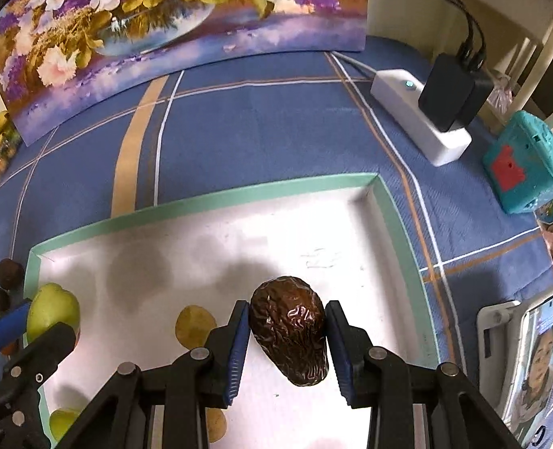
Measured from the camera, the spot at pixel (179, 365) is 67 mm away.
The spot at pixel (377, 225) is at a depth of 151 mm.
The estimated depth of the spot at pixel (459, 132) from the camera is 168 mm.
